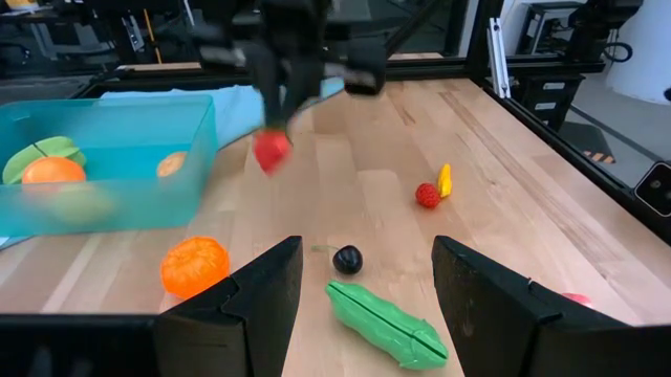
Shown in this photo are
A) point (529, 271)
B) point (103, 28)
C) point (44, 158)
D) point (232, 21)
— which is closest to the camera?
point (529, 271)

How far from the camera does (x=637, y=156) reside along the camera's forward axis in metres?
1.961

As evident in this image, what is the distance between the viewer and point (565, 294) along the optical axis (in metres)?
0.270

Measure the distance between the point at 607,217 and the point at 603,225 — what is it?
0.059ft

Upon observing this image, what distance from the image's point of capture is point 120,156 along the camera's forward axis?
44.3 cm

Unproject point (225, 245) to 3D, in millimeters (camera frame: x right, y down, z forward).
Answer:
(-106, 51, 320)

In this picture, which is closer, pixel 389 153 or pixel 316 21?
pixel 316 21

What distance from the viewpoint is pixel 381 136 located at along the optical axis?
0.489 metres

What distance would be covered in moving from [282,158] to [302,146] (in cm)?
18.7

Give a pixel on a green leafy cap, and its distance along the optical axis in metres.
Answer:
(271, 133), 0.294 metres

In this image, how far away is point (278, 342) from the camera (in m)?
0.079

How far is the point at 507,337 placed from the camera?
66mm

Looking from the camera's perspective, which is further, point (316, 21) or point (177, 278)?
point (316, 21)

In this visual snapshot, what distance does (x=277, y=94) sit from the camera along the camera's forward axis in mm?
309

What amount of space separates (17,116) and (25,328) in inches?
21.18

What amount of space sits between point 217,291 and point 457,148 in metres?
0.443

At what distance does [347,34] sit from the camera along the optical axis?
2.874 ft

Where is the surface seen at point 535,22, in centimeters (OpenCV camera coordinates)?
(175.5, -151.3, 299.9)
